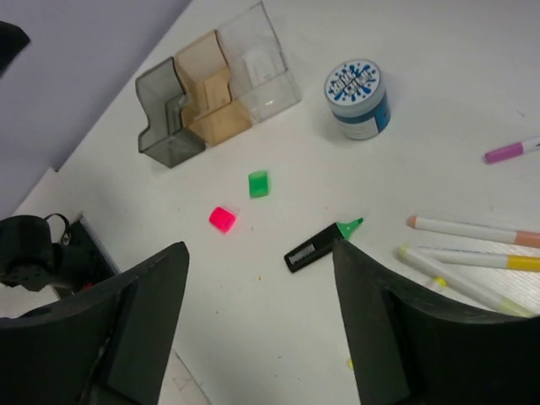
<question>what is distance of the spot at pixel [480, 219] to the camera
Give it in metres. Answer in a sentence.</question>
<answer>In camera coordinates, the spot at pixel [480, 219] has a depth of 0.320 metres.</answer>
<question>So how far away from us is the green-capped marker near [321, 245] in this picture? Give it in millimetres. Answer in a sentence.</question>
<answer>Along the camera's viewing axis, the green-capped marker near [321, 245] is 369 millimetres out.</answer>
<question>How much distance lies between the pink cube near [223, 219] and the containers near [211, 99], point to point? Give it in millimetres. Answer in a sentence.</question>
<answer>distance from the pink cube near [223, 219] to the containers near [211, 99] is roughly 221 millimetres</answer>
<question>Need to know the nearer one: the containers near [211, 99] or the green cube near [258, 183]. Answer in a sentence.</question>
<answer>Measured from the camera, the closer of the containers near [211, 99] and the green cube near [258, 183] is the green cube.</answer>
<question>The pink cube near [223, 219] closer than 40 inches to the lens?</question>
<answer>Yep.</answer>
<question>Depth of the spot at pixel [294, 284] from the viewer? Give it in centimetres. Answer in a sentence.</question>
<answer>From the viewpoint of this photo, the spot at pixel [294, 284] is 37.9 centimetres away.</answer>
